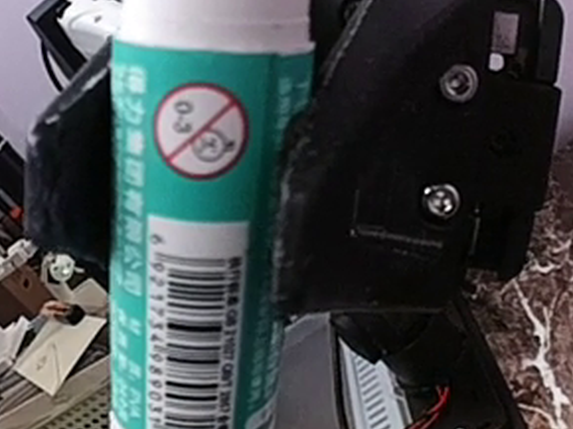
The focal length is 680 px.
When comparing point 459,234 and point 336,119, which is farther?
point 459,234

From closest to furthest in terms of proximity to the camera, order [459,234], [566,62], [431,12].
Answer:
[431,12]
[459,234]
[566,62]

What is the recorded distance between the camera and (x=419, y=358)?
20.23 inches

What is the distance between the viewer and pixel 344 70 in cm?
8.4

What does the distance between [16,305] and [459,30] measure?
4.193 ft

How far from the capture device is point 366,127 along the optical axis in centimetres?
7.8

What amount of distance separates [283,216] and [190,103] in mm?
15

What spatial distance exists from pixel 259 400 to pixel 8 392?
2.772 ft

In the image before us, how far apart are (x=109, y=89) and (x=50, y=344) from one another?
2.684ft

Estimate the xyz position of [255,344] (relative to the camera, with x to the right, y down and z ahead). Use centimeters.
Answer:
(-0.4, 1.6, 8.2)

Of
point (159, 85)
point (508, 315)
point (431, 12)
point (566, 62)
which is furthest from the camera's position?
point (566, 62)

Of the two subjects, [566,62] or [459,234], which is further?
[566,62]

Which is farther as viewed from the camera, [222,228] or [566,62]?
[566,62]

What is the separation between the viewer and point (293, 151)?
0.071 meters

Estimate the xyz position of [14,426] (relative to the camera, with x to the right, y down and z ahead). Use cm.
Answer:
(-32.8, 27.2, 77.3)

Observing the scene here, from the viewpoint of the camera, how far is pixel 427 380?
52.6cm

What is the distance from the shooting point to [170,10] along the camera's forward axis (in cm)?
6.6

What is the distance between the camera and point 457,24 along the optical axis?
104 millimetres

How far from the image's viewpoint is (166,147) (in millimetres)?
69

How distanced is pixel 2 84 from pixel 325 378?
0.430m

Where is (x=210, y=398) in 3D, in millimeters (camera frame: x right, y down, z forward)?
(-9, 23, 82)

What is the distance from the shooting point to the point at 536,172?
137 millimetres
